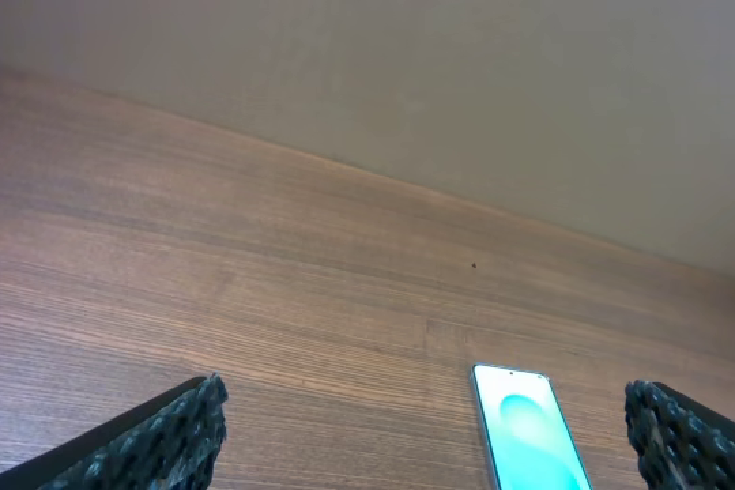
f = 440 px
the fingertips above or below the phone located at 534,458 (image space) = above
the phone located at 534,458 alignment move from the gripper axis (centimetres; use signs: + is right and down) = (6.8, 18.4)
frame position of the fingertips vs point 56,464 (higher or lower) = higher
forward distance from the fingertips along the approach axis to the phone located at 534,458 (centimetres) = 13.1
